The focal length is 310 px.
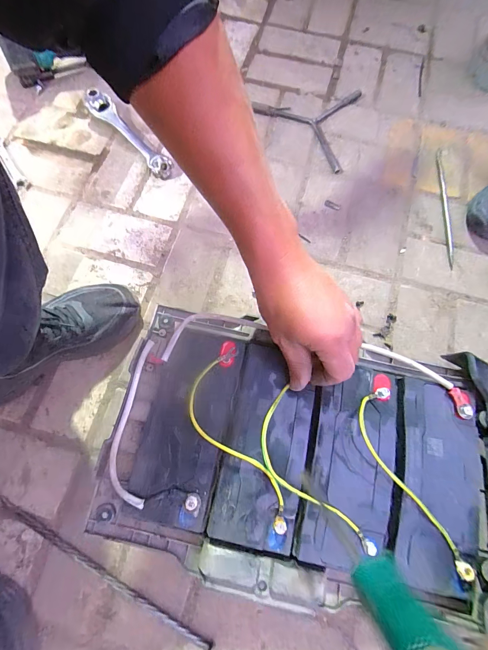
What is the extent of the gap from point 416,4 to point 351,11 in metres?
0.151

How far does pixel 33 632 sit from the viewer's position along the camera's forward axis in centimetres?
37.8

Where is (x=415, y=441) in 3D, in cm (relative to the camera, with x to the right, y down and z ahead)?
(15.7, 10.7, 28.3)

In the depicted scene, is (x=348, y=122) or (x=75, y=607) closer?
(x=75, y=607)

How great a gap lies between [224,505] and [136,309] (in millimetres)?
321

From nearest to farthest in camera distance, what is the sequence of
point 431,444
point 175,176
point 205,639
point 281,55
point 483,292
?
1. point 431,444
2. point 205,639
3. point 483,292
4. point 175,176
5. point 281,55

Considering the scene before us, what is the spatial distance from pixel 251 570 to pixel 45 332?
0.361 meters

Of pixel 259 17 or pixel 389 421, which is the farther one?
pixel 259 17

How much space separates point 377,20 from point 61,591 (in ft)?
3.985

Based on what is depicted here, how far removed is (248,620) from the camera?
1.272ft

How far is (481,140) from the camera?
0.617 meters

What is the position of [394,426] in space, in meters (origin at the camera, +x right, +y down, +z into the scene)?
(0.143, 0.096, 0.292)

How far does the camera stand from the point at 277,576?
0.841 feet

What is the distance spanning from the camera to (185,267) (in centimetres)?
53.7

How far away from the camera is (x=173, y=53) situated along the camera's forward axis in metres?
0.182

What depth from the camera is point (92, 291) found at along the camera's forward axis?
46.9 centimetres

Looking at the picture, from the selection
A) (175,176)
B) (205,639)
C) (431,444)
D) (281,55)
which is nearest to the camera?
(431,444)

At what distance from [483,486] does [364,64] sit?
32.28 inches

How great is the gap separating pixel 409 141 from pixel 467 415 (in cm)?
57.0

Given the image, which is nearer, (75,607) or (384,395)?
(384,395)

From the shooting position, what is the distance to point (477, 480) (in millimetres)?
281

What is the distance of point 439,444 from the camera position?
0.932 ft

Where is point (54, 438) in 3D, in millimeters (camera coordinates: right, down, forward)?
(-276, 165, 449)
